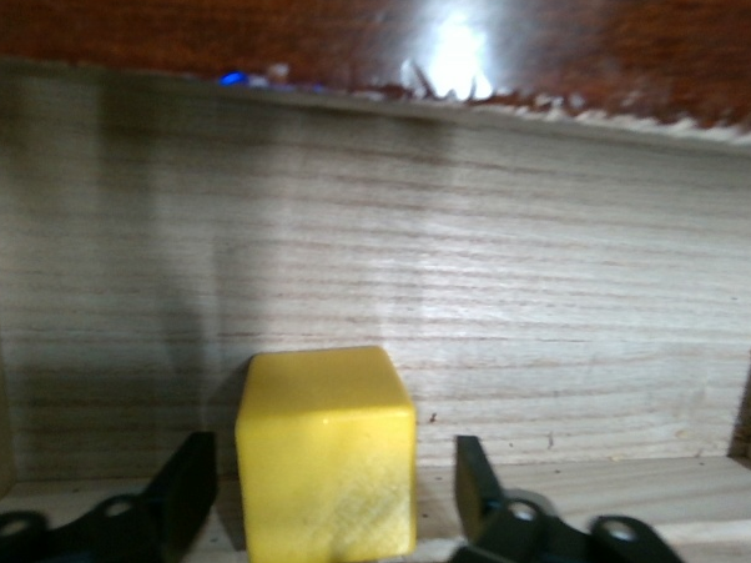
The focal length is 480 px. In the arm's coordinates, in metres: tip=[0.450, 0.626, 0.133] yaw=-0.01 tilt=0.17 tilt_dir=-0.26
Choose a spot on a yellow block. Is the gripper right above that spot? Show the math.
Yellow block: at (329, 458)
Where the gripper would land: (339, 453)
Gap right in the image ≈ -0.006 m
Gap up in the image ≈ 0.015 m
Image right, in the arm's axes = (cos(yaw), sin(yaw)) = (cos(-0.01), sin(-0.01)) = (1.000, -0.010)
Image up, in the arm's axes = (-sin(yaw), cos(yaw)) = (0.010, 1.000)
Move = gap right * image right + gap up * image up = -0.006 * (1.000, -0.010) + 0.015 * (0.010, 1.000) = (-0.006, 0.015) m
New position = tip + move = (0.450, 0.626) + (-0.006, 0.015) = (0.444, 0.641) m
Length of the move = sqrt((-0.006)^2 + 0.015^2) = 0.016 m
Lined up (within 0.02 m)? 0.016 < 0.02, so yes
